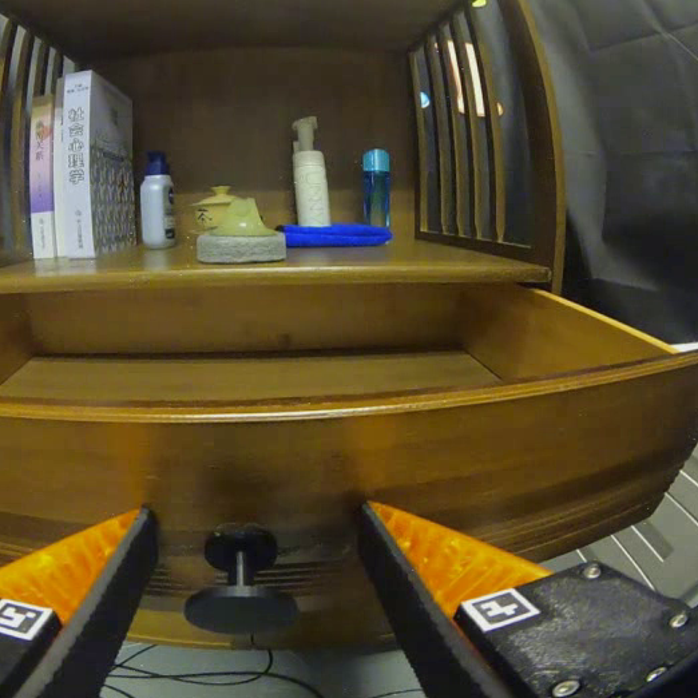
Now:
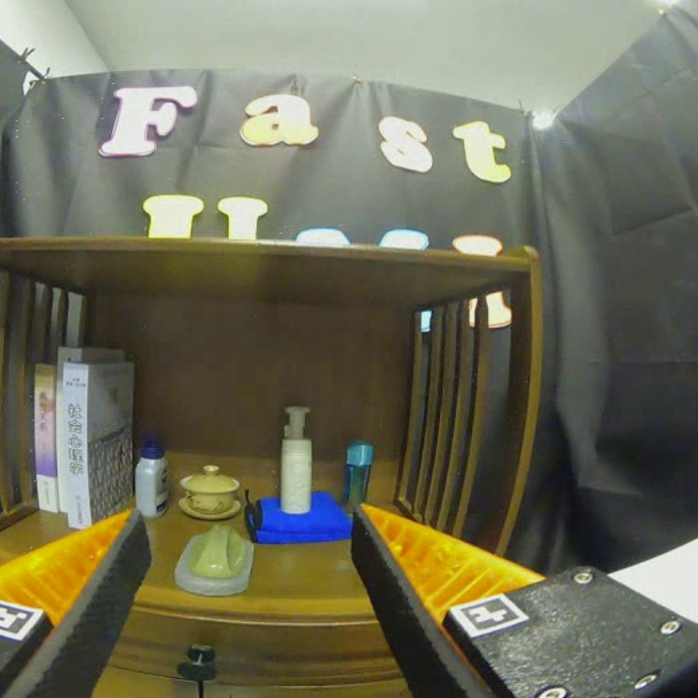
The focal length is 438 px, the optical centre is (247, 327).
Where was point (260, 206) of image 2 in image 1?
hidden
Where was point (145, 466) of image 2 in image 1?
[149, 183]
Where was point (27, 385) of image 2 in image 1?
[24, 116]
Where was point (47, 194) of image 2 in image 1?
hidden
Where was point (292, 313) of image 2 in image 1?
[286, 56]
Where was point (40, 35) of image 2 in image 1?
out of view
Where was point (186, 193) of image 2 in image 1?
hidden
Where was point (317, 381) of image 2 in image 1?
[320, 114]
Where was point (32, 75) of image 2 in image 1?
out of view
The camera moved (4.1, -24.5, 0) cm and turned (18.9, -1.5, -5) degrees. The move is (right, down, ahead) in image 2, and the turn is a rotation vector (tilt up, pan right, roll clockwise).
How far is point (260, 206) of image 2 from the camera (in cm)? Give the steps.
Match in image 1: hidden, so can't triangulate
Estimated depth ≈ 116.1 cm
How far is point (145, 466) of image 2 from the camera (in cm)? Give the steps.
Match in image 1: (149, 183)
Lens distortion: too large to triangulate
Estimated depth ≈ 54.0 cm
